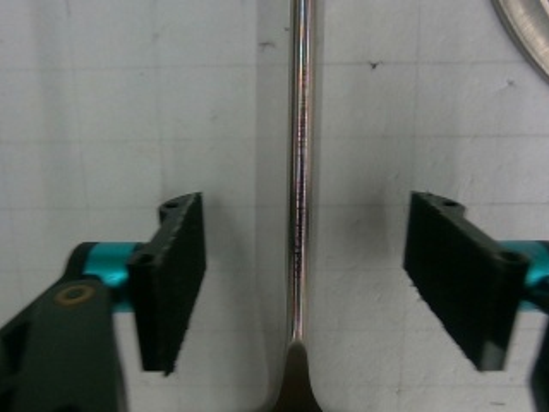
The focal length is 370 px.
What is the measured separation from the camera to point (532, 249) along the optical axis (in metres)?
0.071

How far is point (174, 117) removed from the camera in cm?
10.2

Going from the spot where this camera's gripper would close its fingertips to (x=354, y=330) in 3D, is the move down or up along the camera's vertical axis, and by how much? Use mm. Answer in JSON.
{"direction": "down", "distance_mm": 30}

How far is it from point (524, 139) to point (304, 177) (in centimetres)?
6.2

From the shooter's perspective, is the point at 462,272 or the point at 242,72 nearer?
the point at 462,272

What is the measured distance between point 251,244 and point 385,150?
0.046 m

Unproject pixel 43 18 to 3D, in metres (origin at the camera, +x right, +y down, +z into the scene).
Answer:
(-0.064, -0.052, 0.101)

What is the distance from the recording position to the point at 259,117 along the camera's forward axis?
10.2 cm

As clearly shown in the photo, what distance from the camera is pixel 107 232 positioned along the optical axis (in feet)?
0.358

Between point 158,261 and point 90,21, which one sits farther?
point 90,21

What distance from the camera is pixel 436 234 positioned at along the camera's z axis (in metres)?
0.080

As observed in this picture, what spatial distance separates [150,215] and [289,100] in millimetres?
52

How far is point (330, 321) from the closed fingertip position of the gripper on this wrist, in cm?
2.9

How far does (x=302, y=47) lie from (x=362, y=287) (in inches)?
2.77

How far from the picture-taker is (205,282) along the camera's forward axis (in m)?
0.111

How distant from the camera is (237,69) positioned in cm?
10.0

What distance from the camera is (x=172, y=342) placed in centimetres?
6.6

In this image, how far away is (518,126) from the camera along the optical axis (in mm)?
104

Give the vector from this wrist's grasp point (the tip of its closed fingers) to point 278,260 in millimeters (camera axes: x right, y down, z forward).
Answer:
(-5, 7, -3)

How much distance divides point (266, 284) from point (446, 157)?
0.206ft

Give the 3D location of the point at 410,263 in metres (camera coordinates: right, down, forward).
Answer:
(0.033, 0.014, 0.092)

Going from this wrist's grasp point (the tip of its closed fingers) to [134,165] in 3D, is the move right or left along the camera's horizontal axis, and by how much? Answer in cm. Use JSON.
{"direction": "left", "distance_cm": 4.6}

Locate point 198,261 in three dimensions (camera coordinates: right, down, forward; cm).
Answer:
(-1.8, 1.3, 8.6)

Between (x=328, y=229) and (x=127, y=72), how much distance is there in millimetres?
71
